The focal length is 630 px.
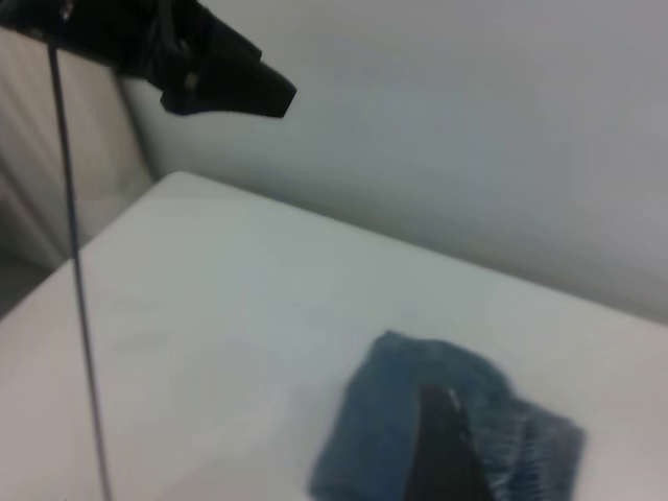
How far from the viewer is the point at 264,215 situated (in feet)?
3.521

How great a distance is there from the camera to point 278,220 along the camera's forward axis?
1059 mm

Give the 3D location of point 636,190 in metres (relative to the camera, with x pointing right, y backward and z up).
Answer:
(0.378, -0.789, 0.081)

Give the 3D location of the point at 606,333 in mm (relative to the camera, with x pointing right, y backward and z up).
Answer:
(348, -801, -97)

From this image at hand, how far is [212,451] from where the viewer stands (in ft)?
2.570

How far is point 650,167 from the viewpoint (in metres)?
0.761

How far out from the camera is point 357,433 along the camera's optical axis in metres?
0.706

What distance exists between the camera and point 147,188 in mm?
1330

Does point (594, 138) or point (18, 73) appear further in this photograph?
point (18, 73)

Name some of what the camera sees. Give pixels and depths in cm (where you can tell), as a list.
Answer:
- pants (386, 418): 70.0 cm
- thin black cable (82, 314)

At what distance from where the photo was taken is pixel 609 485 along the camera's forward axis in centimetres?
67.5

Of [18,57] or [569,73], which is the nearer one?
[569,73]

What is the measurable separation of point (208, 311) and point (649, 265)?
613 millimetres

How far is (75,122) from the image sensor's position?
110.5 cm

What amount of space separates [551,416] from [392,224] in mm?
435

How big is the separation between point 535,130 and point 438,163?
0.513 ft

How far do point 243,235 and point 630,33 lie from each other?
62.6 centimetres
